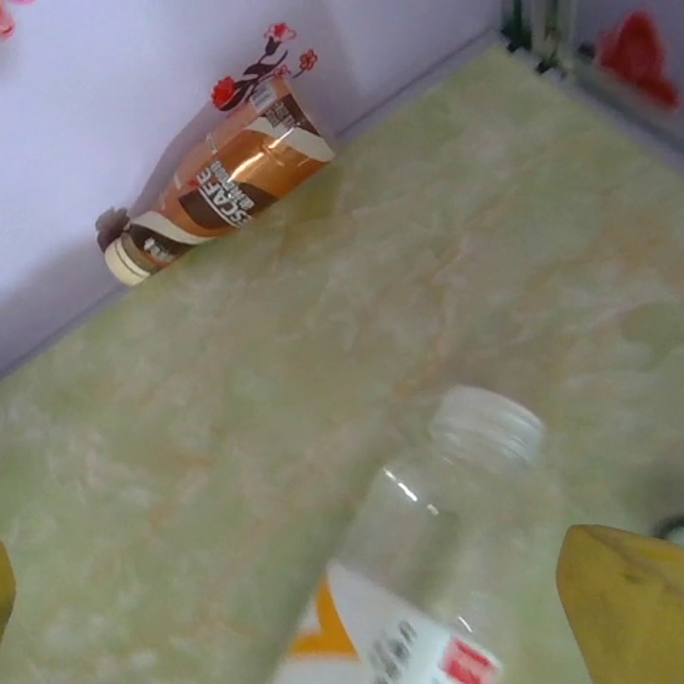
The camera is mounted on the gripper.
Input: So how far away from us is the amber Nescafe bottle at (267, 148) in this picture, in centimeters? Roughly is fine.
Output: That's 31 centimeters.
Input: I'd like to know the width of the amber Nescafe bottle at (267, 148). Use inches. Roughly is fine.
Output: Something like 2 inches.
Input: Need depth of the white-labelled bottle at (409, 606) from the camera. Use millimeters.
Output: 181 millimeters or so.
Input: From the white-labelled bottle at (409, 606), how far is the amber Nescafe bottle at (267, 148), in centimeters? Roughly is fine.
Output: My estimate is 24 centimeters.
